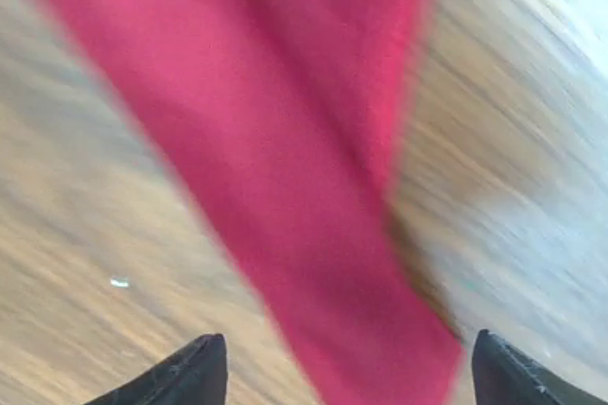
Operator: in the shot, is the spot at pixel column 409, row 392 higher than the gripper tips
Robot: no
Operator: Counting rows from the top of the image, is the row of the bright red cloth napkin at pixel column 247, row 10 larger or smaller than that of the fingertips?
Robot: smaller
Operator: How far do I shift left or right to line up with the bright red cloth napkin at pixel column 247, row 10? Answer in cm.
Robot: left by 2.6
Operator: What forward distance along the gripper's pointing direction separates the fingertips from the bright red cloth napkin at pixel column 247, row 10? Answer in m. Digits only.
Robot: 0.075
